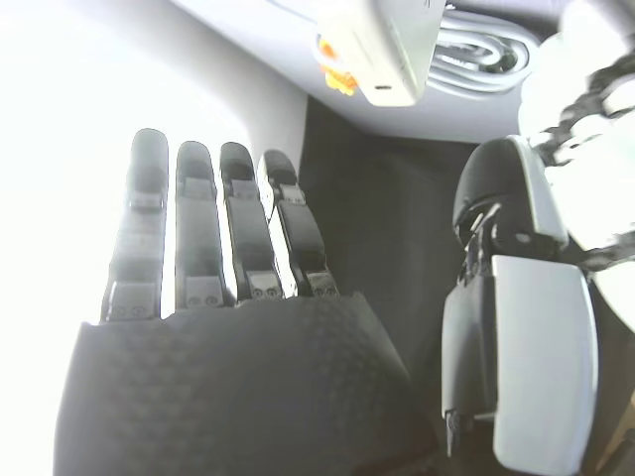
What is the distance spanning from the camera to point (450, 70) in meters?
0.274

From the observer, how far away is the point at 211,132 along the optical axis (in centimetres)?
41.9

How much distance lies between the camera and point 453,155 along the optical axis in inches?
23.68

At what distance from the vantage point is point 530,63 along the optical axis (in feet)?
0.817

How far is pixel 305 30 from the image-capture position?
33.7 centimetres
